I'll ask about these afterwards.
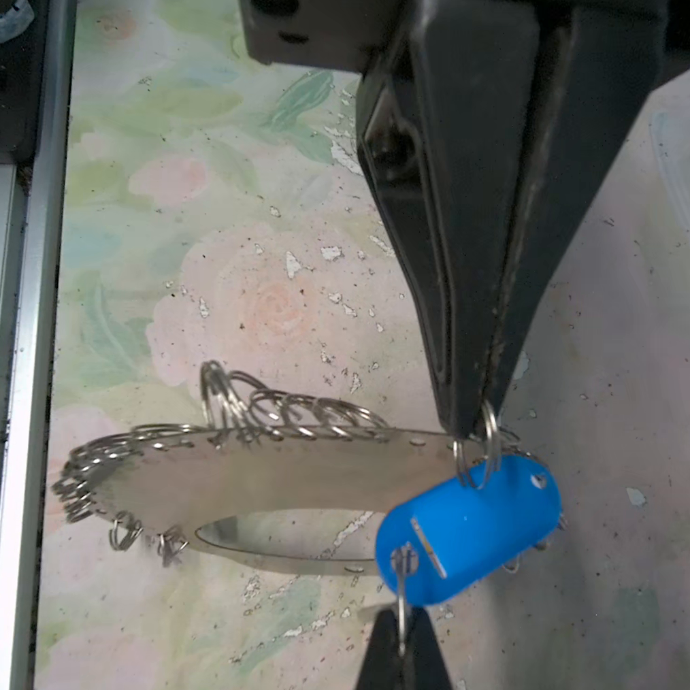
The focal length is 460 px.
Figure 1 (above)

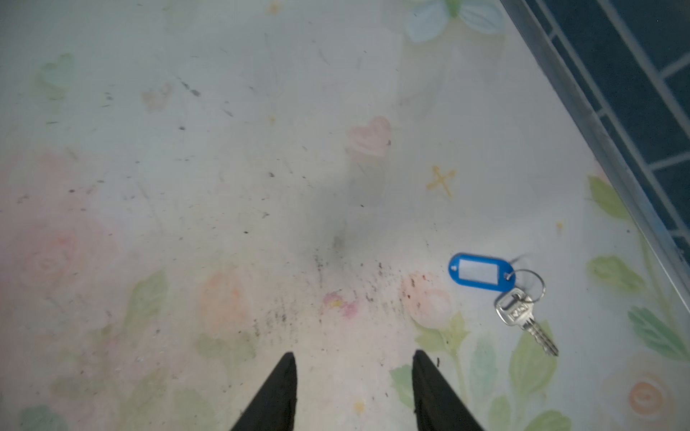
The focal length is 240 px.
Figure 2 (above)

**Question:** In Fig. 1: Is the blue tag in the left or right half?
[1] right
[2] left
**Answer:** 1

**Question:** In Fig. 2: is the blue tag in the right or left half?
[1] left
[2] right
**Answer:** 2

